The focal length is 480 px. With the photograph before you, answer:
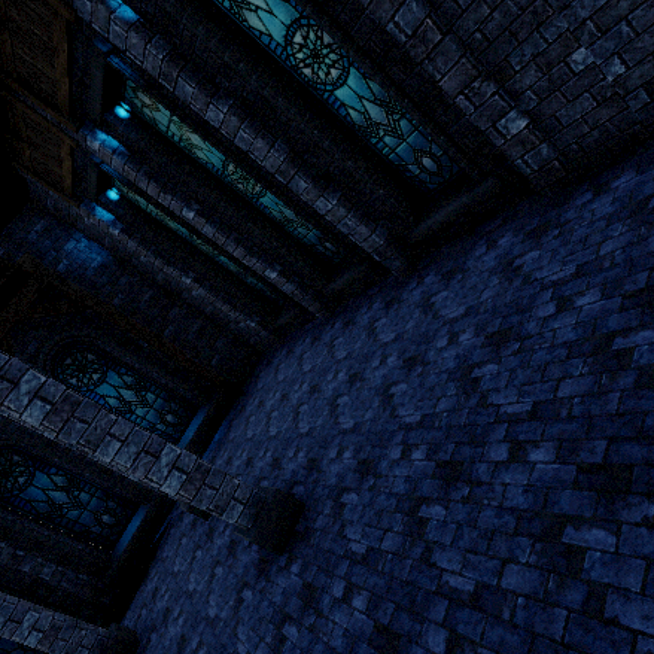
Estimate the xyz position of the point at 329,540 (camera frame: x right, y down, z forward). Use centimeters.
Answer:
(4, 240, 511)

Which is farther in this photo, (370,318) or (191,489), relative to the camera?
(370,318)

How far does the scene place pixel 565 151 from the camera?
17.2 ft

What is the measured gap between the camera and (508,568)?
3030 mm

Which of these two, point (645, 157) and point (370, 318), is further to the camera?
point (370, 318)

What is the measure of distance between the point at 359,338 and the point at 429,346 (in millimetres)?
2417

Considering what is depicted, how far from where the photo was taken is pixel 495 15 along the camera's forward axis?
4.58 m

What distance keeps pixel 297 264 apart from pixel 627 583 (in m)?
8.13

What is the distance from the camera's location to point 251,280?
1208cm

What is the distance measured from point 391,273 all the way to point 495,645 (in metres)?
6.70

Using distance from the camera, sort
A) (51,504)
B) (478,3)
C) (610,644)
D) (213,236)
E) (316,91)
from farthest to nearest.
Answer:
(51,504) → (213,236) → (316,91) → (478,3) → (610,644)

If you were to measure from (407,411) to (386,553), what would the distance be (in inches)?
66.9

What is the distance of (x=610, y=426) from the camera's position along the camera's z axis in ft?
10.1

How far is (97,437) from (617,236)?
5648mm

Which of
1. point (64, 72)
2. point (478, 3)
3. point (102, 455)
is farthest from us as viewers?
point (64, 72)

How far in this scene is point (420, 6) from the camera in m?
4.78

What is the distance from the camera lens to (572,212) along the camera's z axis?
510 cm

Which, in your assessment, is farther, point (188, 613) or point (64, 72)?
point (64, 72)

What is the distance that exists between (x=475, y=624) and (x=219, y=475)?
3.66 m

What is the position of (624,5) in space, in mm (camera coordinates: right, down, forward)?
(2426, -2573, 4069)

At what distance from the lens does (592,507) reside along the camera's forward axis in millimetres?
2819

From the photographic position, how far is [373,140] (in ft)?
22.7

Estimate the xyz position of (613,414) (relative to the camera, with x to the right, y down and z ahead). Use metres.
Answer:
(1.96, 0.61, 3.12)
